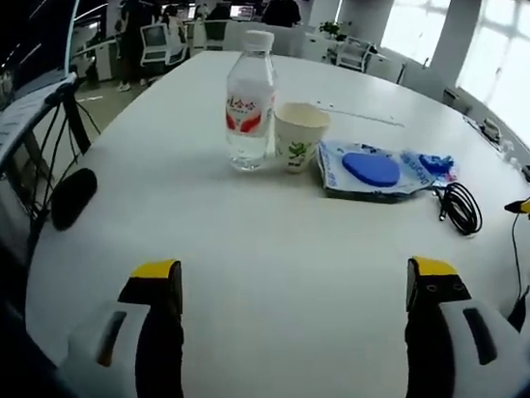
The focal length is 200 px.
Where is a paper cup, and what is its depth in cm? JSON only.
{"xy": [299, 136], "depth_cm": 24.0}
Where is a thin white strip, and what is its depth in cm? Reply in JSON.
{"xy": [361, 115], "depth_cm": 49.7}
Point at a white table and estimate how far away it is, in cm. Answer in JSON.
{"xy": [174, 185], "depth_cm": 22.7}
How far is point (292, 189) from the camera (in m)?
0.26
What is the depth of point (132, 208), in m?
0.19
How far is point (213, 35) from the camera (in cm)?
193.0
